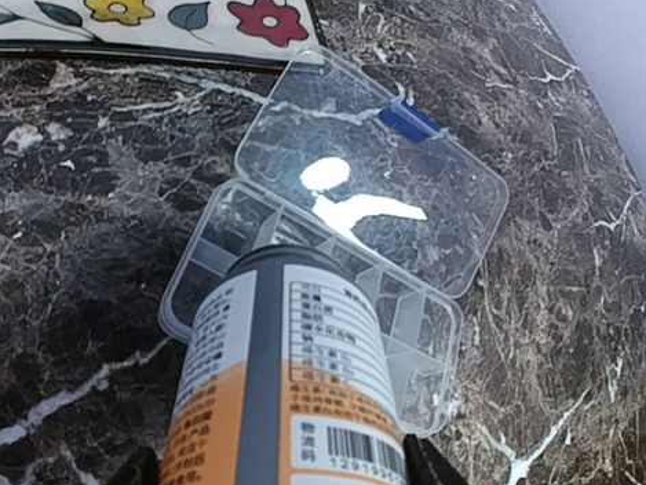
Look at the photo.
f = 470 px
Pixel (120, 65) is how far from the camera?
~19.0 cm.
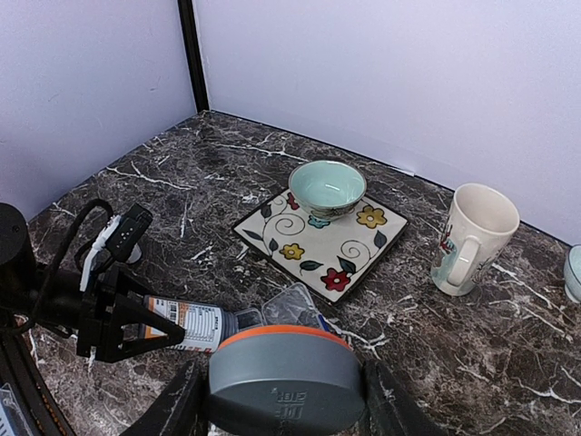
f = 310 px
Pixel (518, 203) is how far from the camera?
~49.5 cm.
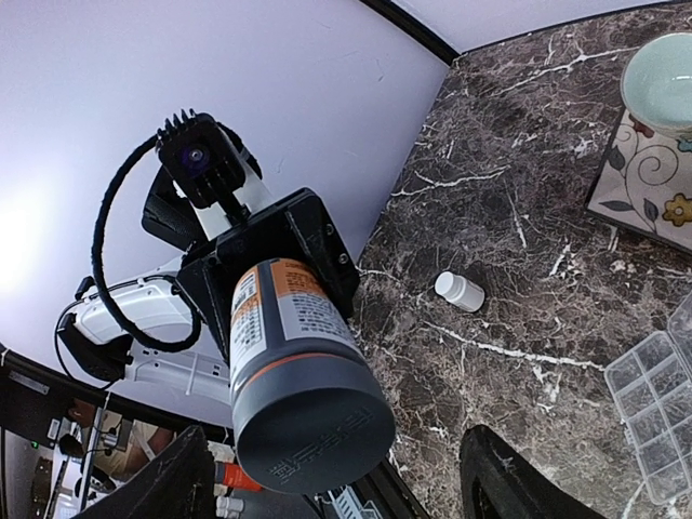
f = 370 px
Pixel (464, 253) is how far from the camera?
~48.3 cm.
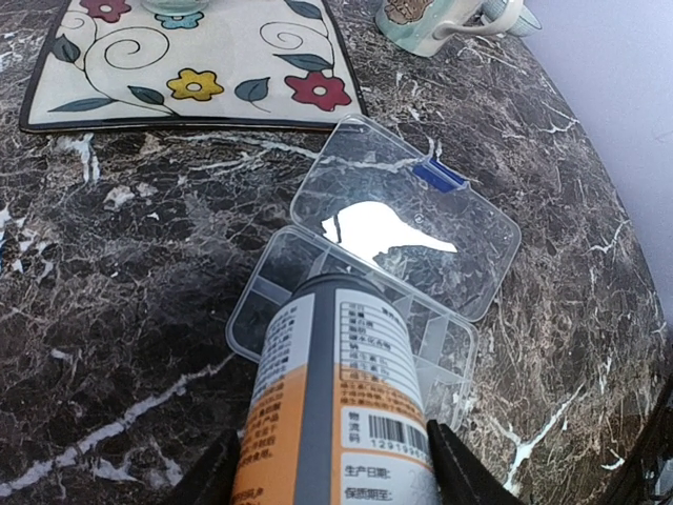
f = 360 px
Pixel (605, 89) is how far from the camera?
~44.3 cm.
